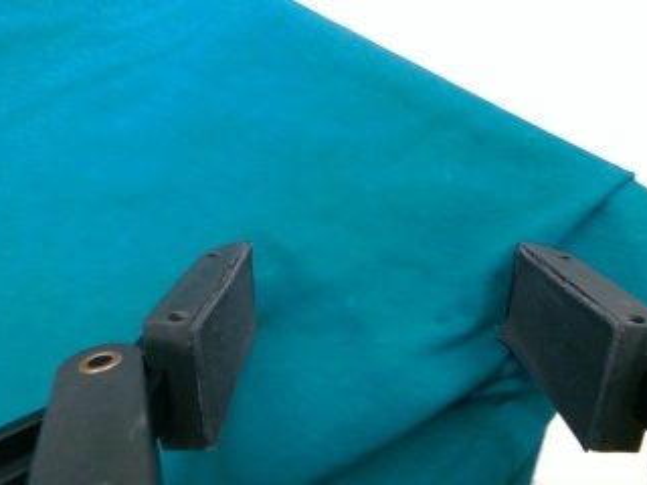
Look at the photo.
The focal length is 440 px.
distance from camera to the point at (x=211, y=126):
12.5 cm
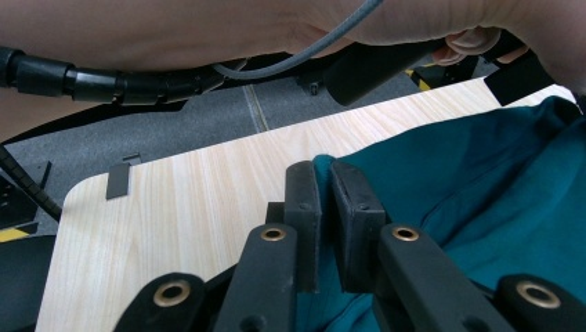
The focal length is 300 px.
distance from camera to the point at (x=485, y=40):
12.0 cm
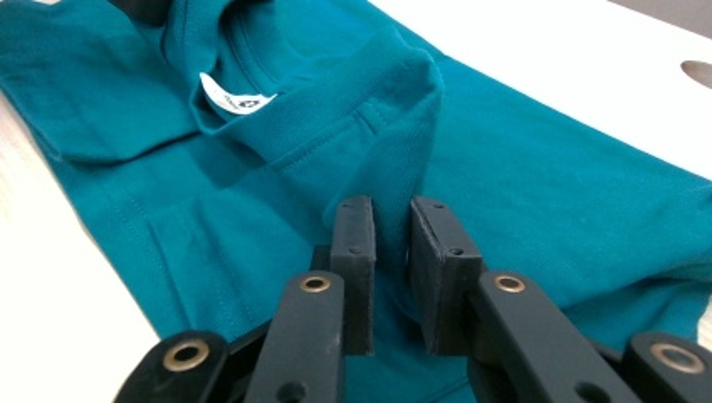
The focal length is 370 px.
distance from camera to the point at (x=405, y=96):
12.4 cm
